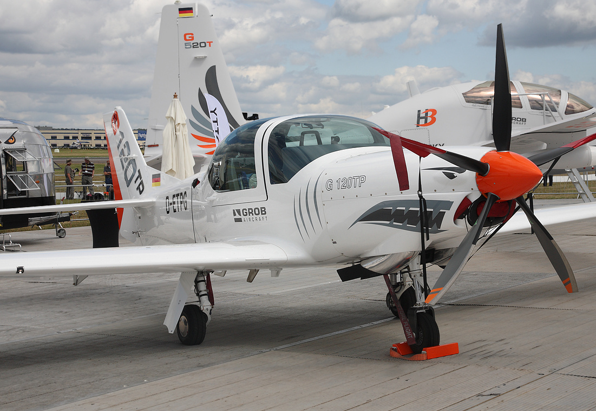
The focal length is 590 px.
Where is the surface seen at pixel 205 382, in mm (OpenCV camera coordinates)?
(-732, 1398, 4664)

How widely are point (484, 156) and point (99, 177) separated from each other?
162ft

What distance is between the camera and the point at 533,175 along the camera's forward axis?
4351 mm

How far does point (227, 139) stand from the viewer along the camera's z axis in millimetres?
6529

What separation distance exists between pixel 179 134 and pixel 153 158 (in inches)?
166

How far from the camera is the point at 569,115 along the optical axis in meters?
14.0

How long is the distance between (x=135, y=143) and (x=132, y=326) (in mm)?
3355

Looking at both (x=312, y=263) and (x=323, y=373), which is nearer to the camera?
(x=323, y=373)

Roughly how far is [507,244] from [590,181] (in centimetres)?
2626

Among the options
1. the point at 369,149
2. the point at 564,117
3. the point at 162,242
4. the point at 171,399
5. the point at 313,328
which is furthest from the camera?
the point at 564,117

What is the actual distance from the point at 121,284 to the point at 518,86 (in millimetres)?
9842

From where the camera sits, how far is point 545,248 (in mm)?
5432

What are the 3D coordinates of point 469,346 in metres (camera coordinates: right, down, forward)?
(1.56, 1.28, 5.35)

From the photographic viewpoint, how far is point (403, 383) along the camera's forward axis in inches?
170

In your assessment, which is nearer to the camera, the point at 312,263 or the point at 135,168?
the point at 312,263

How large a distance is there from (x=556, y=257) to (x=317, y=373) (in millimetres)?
2519

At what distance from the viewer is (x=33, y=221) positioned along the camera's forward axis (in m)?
16.9

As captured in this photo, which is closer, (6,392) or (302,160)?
(6,392)

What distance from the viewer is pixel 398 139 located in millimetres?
4623

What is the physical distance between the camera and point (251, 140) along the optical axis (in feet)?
20.0

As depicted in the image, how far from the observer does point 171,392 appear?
14.5ft

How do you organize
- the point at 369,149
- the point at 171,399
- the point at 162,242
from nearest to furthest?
1. the point at 171,399
2. the point at 369,149
3. the point at 162,242

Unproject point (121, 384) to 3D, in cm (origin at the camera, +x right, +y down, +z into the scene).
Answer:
(-142, 144, 474)
